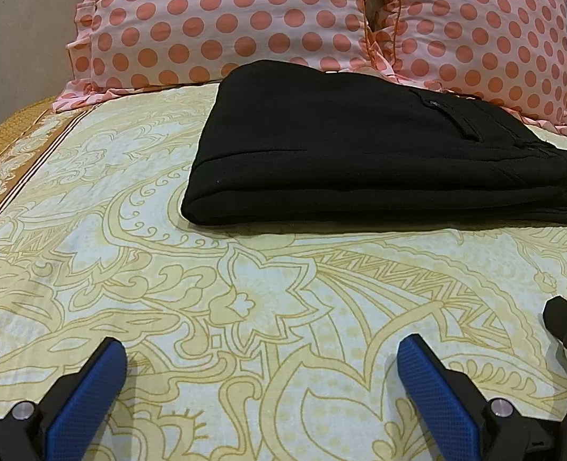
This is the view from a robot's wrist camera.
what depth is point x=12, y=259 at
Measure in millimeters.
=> 142 mm
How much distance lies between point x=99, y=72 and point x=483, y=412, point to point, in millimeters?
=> 540 mm
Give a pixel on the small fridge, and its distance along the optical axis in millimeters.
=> not in view
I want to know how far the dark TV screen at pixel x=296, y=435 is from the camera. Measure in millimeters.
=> not found
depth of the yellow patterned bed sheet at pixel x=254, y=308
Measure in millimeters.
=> 130 mm
